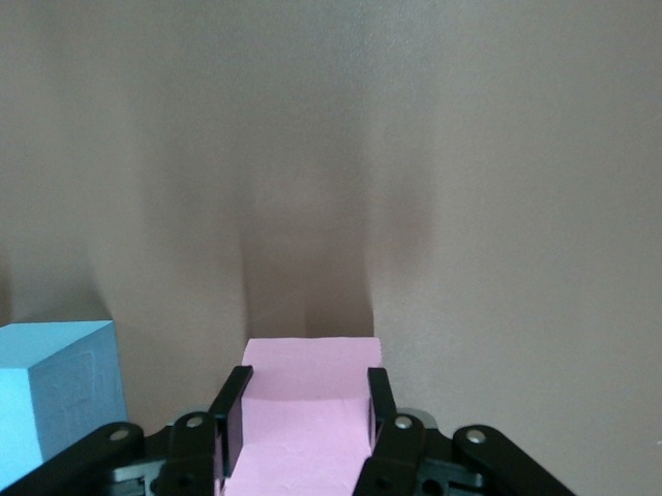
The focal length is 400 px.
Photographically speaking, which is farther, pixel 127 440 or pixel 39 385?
pixel 39 385

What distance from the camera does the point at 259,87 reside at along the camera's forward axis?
0.19 metres

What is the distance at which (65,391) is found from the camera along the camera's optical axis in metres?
0.18

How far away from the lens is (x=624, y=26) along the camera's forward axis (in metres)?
0.18

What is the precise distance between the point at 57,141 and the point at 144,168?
47 millimetres

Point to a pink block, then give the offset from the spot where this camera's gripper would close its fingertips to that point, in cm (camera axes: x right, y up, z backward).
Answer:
(306, 413), offset (0.1, 0.6, 2.6)

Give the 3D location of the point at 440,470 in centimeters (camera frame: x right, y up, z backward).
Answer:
(2.8, -5.8, -10.5)

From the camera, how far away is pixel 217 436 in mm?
115

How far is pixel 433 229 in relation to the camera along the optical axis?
0.20 metres

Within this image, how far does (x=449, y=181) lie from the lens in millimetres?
196

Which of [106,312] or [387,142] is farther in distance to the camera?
[106,312]

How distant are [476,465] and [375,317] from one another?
11.1 cm

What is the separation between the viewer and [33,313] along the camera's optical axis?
21.7 cm

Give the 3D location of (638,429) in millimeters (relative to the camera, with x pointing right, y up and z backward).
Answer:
(162, -94, -212)

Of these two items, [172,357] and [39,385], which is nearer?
[39,385]

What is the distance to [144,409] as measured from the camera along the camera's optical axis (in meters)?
0.22

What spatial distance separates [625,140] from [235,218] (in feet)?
0.63

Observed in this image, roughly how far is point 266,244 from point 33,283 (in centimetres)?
13.0
